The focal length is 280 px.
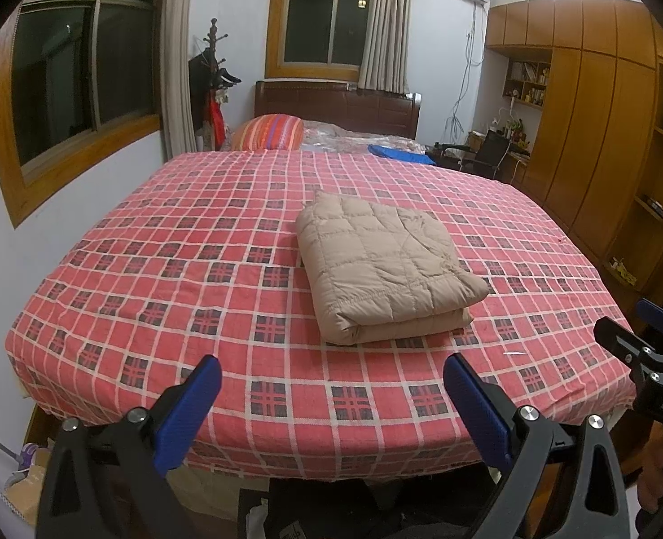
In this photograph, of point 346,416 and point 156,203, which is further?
point 156,203

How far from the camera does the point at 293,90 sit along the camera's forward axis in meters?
2.510

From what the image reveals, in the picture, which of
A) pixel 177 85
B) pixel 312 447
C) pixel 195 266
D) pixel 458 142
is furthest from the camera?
pixel 458 142

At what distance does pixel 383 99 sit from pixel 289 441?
3.122 meters

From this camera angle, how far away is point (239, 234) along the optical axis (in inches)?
20.17

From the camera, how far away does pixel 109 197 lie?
4.097 ft

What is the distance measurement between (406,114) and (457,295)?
9.764ft

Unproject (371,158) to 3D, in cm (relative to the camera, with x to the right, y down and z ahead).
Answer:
(15.4, -42.7, 99.1)

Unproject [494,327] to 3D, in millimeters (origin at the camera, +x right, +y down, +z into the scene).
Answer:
(255, 88, 369)

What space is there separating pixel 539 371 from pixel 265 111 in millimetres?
3181

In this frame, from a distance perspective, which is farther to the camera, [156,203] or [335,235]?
[156,203]

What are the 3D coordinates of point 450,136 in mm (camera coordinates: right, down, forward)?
(1430, -1616, 2835)

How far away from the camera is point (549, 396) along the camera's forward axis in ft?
0.868

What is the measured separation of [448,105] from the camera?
261.1 cm

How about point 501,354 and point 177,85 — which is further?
point 177,85

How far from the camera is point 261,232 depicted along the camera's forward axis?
521 millimetres

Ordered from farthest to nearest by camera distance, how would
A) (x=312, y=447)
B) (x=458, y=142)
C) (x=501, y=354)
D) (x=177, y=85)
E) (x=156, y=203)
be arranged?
(x=458, y=142)
(x=177, y=85)
(x=156, y=203)
(x=501, y=354)
(x=312, y=447)

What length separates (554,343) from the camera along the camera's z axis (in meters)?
0.342

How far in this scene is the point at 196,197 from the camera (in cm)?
63.9

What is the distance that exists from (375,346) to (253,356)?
151mm

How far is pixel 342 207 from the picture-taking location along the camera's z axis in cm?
47.2

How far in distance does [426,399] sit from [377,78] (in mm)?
3038

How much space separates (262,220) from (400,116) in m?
2.783
